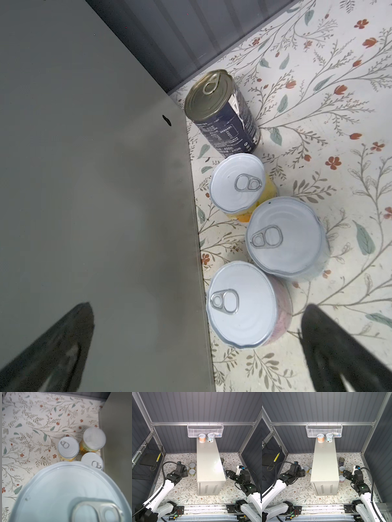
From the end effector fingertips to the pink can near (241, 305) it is 14 cm.
